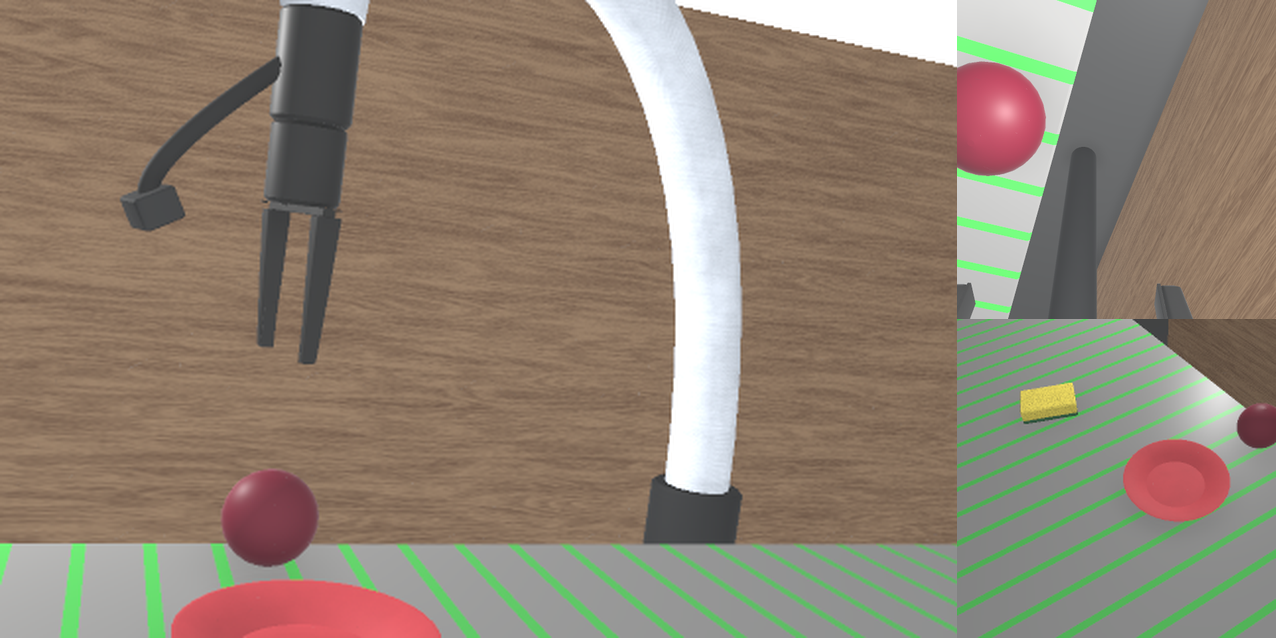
pixel [1142, 301] z distance from camera (cm) = 85.7
lens-to-ball at [985, 118] distance (cm) = 16.8
pixel [1226, 173] camera depth (cm) = 63.5
measured depth of pixel [1208, 161] (cm) = 71.8
camera depth of pixel [997, 181] (cm) = 25.8
depth to pixel [1092, 17] (cm) = 98.5
